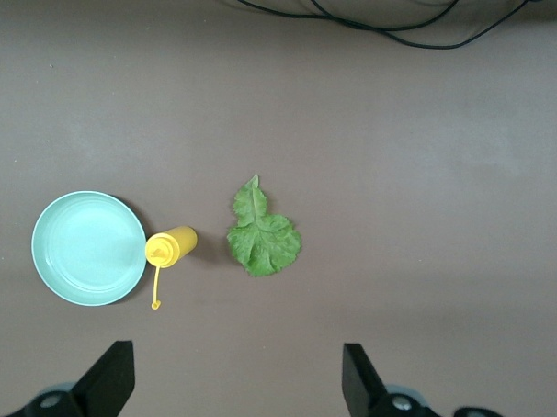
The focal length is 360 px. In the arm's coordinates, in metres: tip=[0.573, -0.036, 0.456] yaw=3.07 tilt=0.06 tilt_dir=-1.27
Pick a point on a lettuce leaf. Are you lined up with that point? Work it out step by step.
Lettuce leaf: at (266, 243)
Where the gripper would land: (262, 241)
Offset right in the picture ≈ 0.006 m
Offset up in the picture ≈ -0.004 m
Picture right, in the arm's axes = (cos(yaw), sin(yaw)) = (cos(3.07), sin(3.07)) = (-0.997, 0.072)
Picture up, in the arm's axes = (-sin(yaw), cos(yaw)) = (-0.072, -0.997)
Move = offset right × picture right + offset up × picture up = 0.006 × (-0.997, 0.072) + (-0.004) × (-0.072, -0.997) = (-0.006, 0.004) m
Target = tip + move = (0.573, -0.036) + (-0.006, 0.004) = (0.567, -0.032) m
Length of the move = √((-0.006)² + 0.004²) = 0.007 m
Lined up (within 0.02 m)? 0.007 < 0.02, so yes
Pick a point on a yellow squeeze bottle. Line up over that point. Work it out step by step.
Yellow squeeze bottle: at (165, 247)
Where the gripper would land: (262, 241)
Offset right in the picture ≈ -0.124 m
Offset up in the picture ≈ 0.010 m
Picture right, in the arm's axes = (cos(yaw), sin(yaw)) = (cos(3.07), sin(3.07)) = (-0.997, 0.072)
Picture up, in the arm's axes = (-sin(yaw), cos(yaw)) = (-0.072, -0.997)
Move = offset right × picture right + offset up × picture up = -0.124 × (-0.997, 0.072) + 0.010 × (-0.072, -0.997) = (0.123, -0.019) m
Target = tip + move = (0.573, -0.036) + (0.123, -0.019) = (0.696, -0.055) m
Length of the move = √(0.123² + (-0.019)²) = 0.124 m
Lined up to begin with (within 0.02 m)? 0.124 ≥ 0.02, so no
